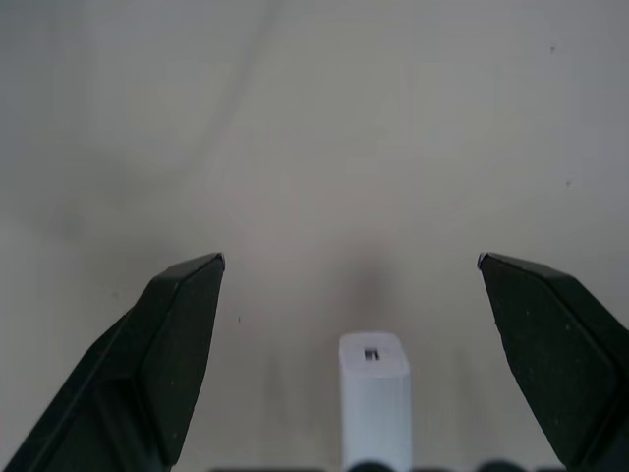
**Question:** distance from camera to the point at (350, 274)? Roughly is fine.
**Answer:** roughly 15 cm

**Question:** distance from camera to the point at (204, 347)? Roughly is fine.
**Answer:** roughly 9 cm

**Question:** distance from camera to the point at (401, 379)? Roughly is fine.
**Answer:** roughly 12 cm

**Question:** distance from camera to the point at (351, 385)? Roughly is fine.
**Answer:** roughly 12 cm

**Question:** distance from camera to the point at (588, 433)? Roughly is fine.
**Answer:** roughly 6 cm

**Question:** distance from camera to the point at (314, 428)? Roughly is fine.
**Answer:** roughly 15 cm

